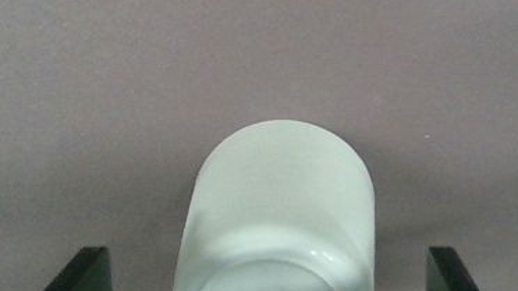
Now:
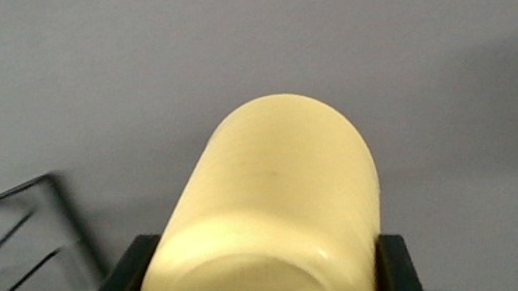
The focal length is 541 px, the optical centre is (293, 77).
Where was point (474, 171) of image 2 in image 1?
[248, 40]
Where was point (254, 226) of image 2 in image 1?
moved
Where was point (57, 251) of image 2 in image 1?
out of view
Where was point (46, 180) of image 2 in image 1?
out of view
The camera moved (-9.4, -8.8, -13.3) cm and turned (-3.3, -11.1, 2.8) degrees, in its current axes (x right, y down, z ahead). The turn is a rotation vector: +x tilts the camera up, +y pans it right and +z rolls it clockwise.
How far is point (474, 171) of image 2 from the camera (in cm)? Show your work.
In image 1: (248, 40)
Lens distortion: small
Corrected for the turn = (248, 40) rotated by (3.3, 11.1, -2.8) degrees = (351, 8)
Shift in y = 8 - 171 = -163 px
Pixels from centre = 8 - 77 = -69 px
Depth = (focal length * move down - pixels from centre * move ahead) / shift = (541 * (-8.8) - (-69) * (-13.3)) / (-163) = (-4760.8 - 917.7) / (-163) = -5678.5 / (-163) = 34.8 cm
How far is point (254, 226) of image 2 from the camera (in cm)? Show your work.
In image 1: it moved, so can't triangulate
Depth by eye: about 12.0 cm
